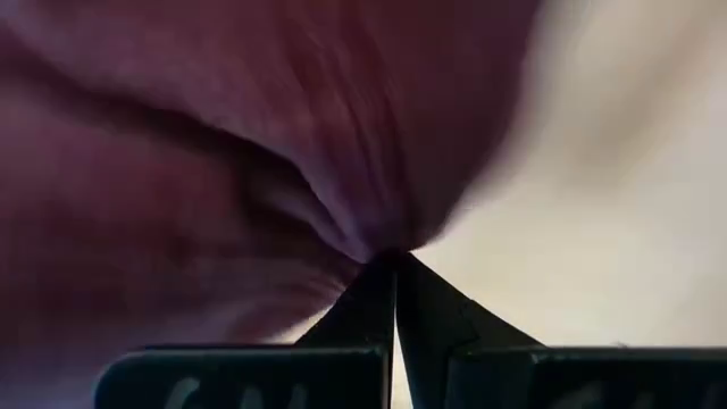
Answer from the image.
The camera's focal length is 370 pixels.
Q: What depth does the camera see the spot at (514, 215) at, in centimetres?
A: 18.7 cm.
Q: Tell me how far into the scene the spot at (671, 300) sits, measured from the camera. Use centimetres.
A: 18.9 cm.
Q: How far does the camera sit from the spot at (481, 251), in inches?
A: 7.8 in.
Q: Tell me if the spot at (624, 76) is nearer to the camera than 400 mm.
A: Yes.
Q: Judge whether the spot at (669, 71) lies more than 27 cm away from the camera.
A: No.
